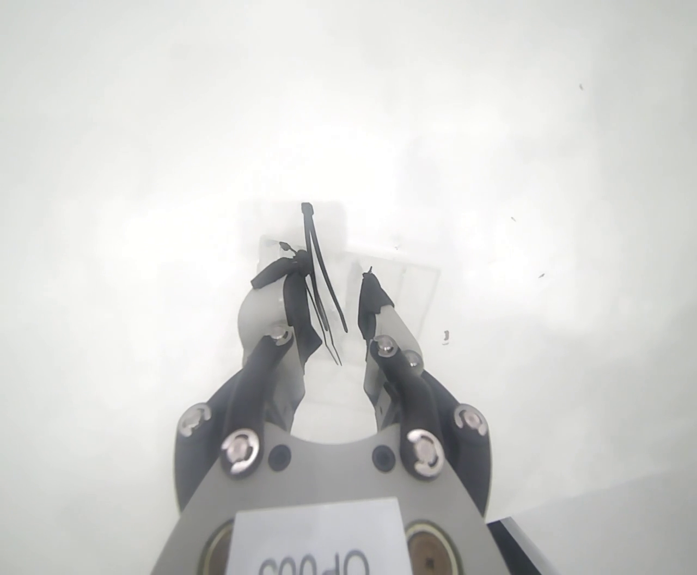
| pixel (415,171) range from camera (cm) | 15.4 |
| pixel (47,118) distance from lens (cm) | 14.3 |
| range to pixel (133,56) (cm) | 13.7 |
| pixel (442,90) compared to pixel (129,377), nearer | pixel (442,90) |
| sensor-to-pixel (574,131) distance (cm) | 14.9 |
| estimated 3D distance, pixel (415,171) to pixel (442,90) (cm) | 4.5 |
